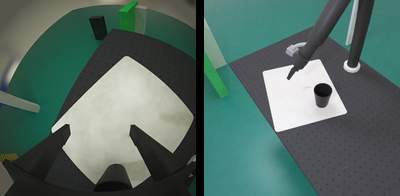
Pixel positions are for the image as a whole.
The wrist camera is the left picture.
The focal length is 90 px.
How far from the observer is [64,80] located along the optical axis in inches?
56.59

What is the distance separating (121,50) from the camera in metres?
0.298

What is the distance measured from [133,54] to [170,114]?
0.245 m

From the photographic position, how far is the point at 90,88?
0.921 feet

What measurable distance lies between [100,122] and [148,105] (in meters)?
0.150

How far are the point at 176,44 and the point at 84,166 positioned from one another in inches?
96.95

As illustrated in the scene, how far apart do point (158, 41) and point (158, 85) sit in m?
0.242

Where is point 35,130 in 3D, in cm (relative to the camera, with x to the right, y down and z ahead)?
(-123.0, 63.8, 131.7)

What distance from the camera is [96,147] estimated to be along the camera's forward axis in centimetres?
22.4

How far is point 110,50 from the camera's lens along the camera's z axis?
1.018 ft

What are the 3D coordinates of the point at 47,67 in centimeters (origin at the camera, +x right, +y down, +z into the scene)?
(-115.2, -68.6, 169.4)

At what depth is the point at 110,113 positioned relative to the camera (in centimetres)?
24.4

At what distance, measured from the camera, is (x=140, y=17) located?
32.05 inches

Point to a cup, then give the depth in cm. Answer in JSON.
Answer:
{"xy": [113, 175], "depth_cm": 12.3}

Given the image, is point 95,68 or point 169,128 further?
point 95,68

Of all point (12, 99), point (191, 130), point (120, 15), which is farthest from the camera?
point (12, 99)

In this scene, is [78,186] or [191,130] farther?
[78,186]

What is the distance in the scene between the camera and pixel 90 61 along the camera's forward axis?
0.316 meters
